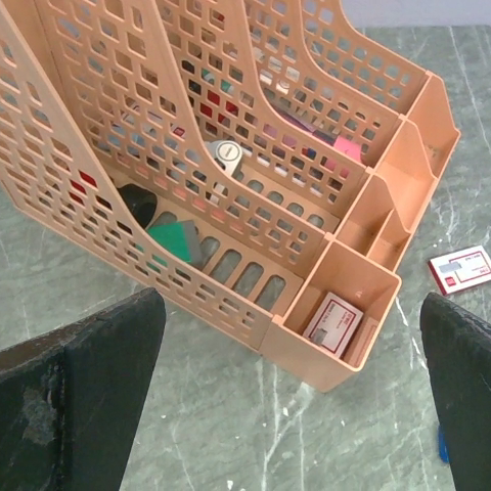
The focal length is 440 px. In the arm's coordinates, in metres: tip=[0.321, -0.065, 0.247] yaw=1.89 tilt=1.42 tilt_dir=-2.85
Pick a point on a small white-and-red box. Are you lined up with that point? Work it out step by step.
Small white-and-red box: at (461, 270)
Going straight down, the gripper lands at: (238, 415)
Gap right in the image ≈ 0.213 m
Gap up in the image ≈ 0.149 m
Image right, in the arm's axes = (cos(yaw), sin(yaw)) = (cos(1.89), sin(1.89)) = (-0.314, 0.949)
Image up, in the arm's axes = (-sin(yaw), cos(yaw)) = (-0.949, -0.314)
Move = gap right * image right + gap up * image up = 0.213 * (-0.314, 0.949) + 0.149 * (-0.949, -0.314) = (-0.208, 0.155) m
Goal = tip + move = (0.321, -0.065) + (-0.208, 0.155) = (0.113, 0.090) m
Length of the move = sqrt((-0.208)^2 + 0.155^2) = 0.259 m
Lined up (within 0.02 m)? 0.259 >= 0.02, so no
